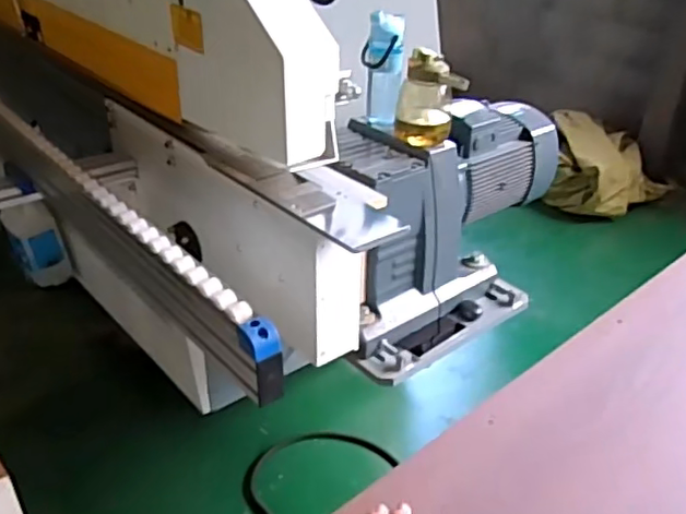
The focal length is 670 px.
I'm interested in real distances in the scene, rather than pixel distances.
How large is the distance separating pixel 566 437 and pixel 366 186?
64.3 cm

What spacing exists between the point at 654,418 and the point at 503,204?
34.84 inches

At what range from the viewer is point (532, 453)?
0.69 metres

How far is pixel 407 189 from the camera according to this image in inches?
51.86

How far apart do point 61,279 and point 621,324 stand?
186.1cm

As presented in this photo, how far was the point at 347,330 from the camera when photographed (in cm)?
125.9

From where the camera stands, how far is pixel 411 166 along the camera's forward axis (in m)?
1.31

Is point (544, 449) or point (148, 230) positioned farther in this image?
point (148, 230)

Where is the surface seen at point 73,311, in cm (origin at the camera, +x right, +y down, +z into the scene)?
(-83.2, 17.0, 216.9)

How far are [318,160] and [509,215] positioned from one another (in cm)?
157.6

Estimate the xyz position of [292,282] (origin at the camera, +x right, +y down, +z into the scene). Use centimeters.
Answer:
(-9.0, 4.5, 122.9)

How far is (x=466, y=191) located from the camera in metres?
1.46

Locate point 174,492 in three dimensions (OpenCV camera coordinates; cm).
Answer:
(-40.1, 56.5, 164.8)

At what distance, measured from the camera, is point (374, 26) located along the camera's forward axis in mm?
1384

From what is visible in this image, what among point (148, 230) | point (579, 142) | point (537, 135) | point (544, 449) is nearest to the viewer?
point (544, 449)

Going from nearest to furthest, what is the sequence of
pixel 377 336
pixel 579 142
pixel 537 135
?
pixel 377 336 < pixel 537 135 < pixel 579 142

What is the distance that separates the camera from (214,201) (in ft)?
4.55

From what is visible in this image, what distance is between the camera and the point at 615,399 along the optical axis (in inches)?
28.93

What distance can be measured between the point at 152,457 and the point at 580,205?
1.91 meters

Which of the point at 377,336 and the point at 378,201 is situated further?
the point at 377,336

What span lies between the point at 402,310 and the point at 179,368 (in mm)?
797

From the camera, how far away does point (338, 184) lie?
1241 mm

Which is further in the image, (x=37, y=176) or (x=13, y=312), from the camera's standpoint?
(x=13, y=312)
